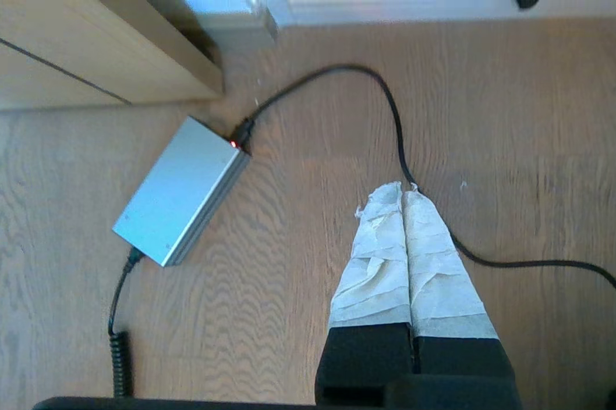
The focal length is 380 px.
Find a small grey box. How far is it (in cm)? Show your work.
Position in the image: (189, 181)
Edges: (142, 251), (219, 136)
Size in pixels = √((219 − 142)² + (251 − 136)²) = 138 px
Actual size ≈ 21.8 cm
Distance from the camera = focal length × actual size / size in pixels = 380 × 21.8 / 138 = 60.0 cm
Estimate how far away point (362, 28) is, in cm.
63.8
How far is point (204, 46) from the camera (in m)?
0.643
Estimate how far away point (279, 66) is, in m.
0.644
